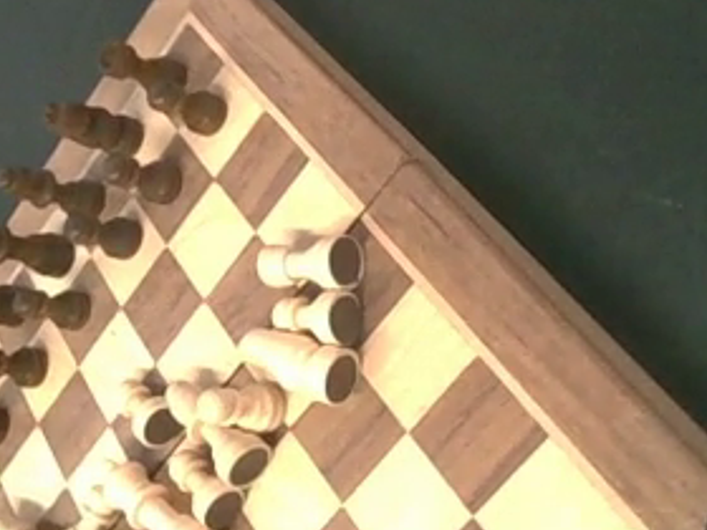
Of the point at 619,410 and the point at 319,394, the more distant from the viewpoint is the point at 319,394.
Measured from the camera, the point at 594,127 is 0.289 m away.
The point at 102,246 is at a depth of 0.360 m.
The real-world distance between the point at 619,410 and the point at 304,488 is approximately 0.101 m.
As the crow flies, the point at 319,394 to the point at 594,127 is 0.111 m.
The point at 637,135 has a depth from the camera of 0.281 m.
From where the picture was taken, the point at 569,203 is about 0.290 m away.
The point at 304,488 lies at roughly 0.299 m from the camera.
